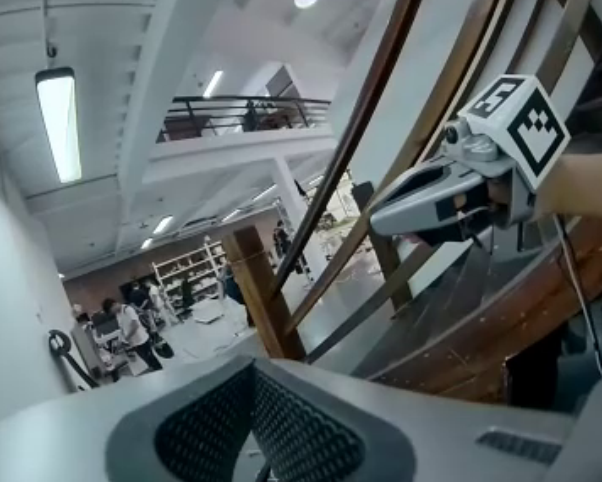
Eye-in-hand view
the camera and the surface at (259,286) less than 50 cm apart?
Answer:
no
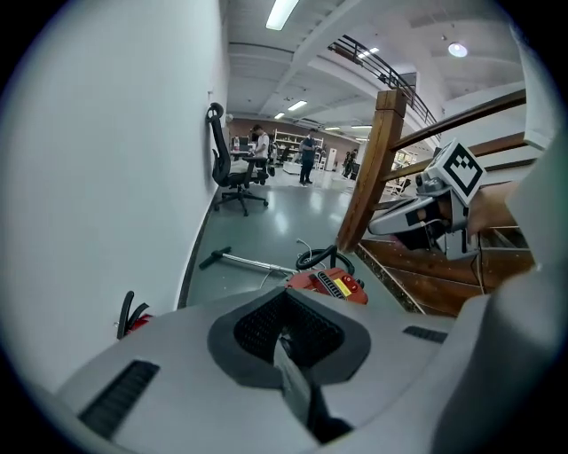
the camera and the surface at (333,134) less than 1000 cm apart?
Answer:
yes
